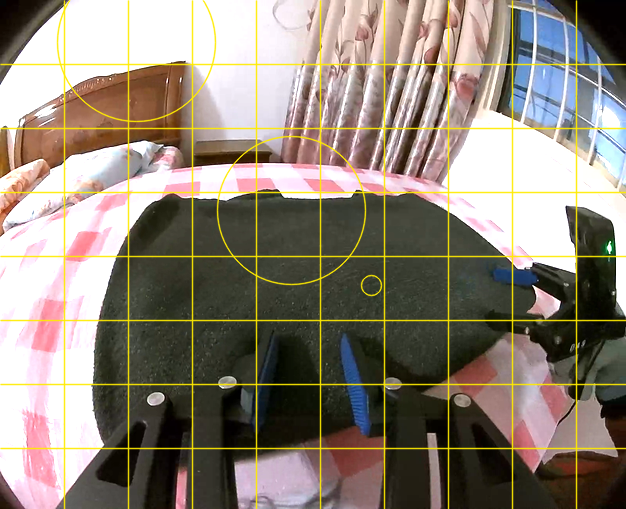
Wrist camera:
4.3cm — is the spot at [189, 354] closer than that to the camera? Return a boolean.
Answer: false
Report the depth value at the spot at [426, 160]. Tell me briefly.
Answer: About 57.9cm.
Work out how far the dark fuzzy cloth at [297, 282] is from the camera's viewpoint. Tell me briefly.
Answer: Roughly 16.2cm from the viewpoint.
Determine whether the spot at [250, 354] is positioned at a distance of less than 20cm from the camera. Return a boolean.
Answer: true
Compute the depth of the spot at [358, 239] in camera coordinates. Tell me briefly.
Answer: It's roughly 21.7cm from the lens.
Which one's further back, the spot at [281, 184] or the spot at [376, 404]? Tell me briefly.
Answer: I'd go with the spot at [281, 184].
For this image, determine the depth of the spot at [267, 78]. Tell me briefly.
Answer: Approximately 120.5cm.
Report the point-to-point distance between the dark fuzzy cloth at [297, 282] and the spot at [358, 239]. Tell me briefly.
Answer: It's about 8.5cm.
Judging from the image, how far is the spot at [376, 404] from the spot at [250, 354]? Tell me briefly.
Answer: Approximately 6.6cm.
